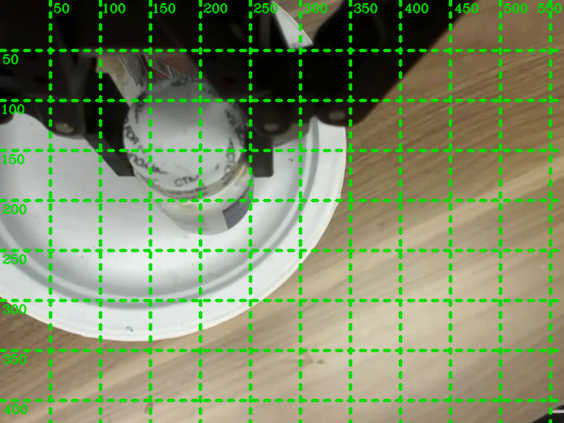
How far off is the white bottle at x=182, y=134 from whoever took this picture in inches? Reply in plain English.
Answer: About 5.6 inches.
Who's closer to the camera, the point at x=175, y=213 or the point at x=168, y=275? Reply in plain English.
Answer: The point at x=175, y=213 is in front.
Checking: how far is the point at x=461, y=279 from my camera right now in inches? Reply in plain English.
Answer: The point at x=461, y=279 sits about 10.3 inches away.
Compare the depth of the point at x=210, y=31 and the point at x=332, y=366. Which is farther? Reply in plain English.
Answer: The more distant is the point at x=332, y=366.
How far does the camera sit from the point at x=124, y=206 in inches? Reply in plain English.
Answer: Approximately 9.6 inches.
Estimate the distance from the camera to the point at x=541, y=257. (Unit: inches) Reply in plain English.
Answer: Around 10.6 inches.
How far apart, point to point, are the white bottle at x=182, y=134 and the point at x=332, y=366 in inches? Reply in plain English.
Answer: Straight line: 6.5 inches.
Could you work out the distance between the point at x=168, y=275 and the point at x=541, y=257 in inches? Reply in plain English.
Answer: It's about 8.8 inches.
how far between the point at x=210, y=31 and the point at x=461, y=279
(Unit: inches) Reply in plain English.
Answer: ~9.0 inches
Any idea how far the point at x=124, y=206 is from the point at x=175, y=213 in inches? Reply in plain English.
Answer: Approximately 3.5 inches.
